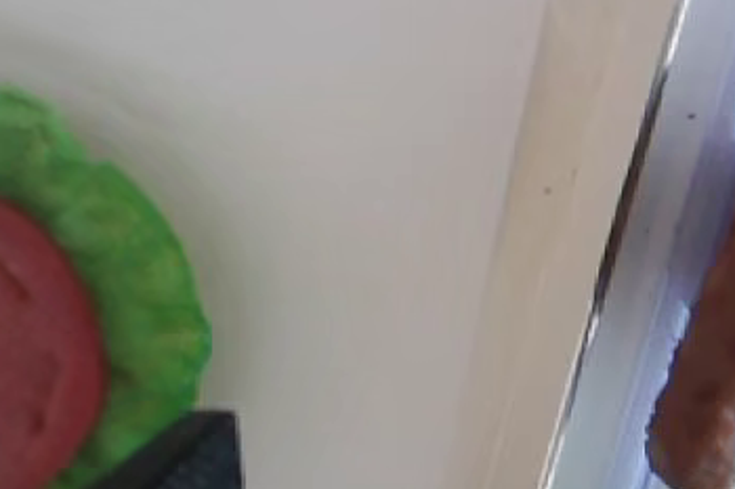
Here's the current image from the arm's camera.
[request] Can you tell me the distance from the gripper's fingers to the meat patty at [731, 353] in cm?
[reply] 4.6
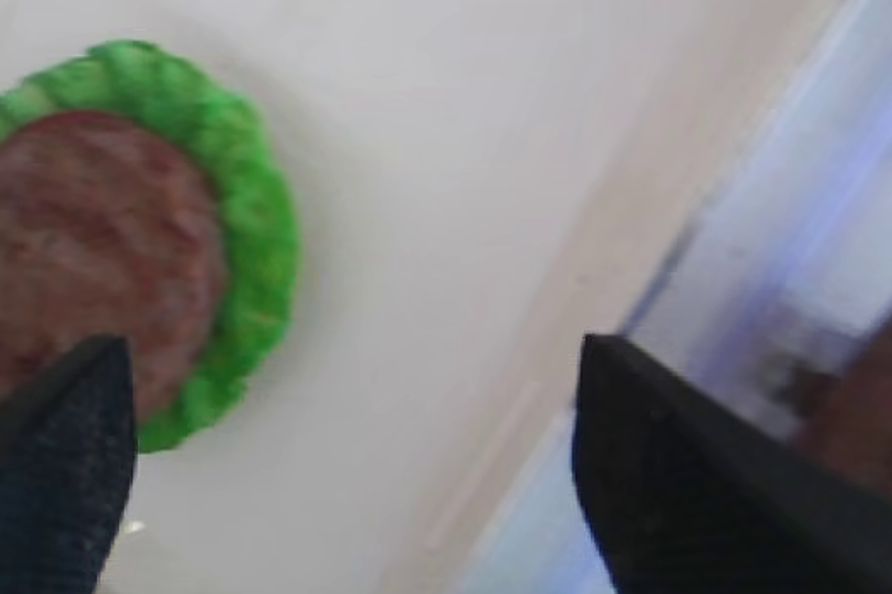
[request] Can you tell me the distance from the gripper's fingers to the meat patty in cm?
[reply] 14.0
